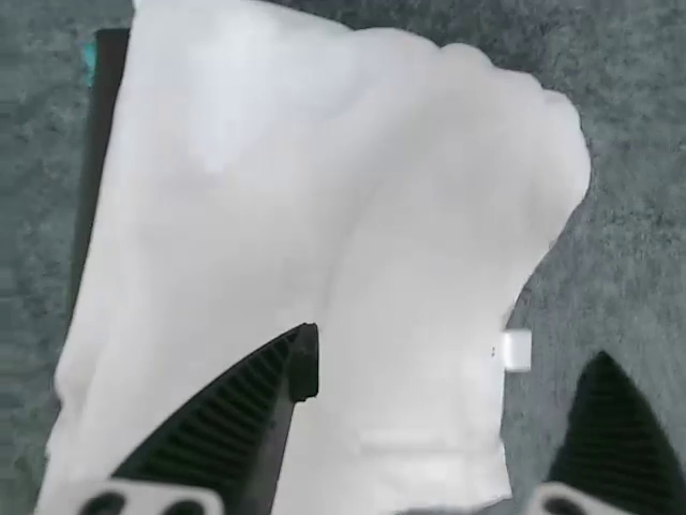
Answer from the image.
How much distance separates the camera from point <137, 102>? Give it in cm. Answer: 16.0 cm from the camera.
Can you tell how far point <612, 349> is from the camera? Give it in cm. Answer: It's roughly 25.9 cm from the lens.
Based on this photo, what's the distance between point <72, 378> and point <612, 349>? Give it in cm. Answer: Around 25.0 cm.
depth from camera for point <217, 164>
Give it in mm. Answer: About 169 mm.
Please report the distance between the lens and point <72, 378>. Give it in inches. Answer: That's 5.9 in.
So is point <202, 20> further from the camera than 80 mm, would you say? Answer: yes
